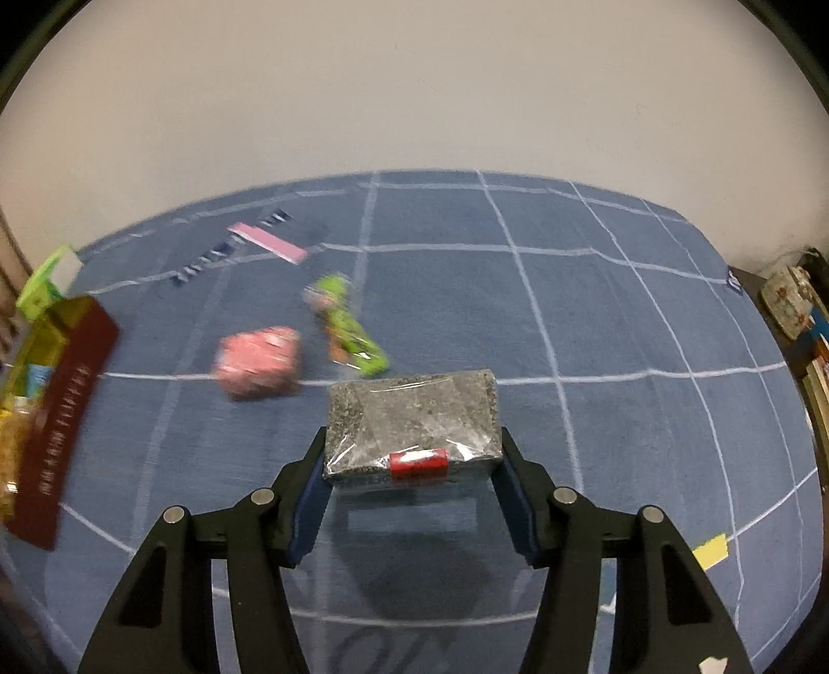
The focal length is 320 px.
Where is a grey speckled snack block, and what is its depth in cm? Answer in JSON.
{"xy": [378, 417], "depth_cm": 10.2}
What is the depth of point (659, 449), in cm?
14.0
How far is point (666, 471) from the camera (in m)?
0.131
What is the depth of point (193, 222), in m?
0.318
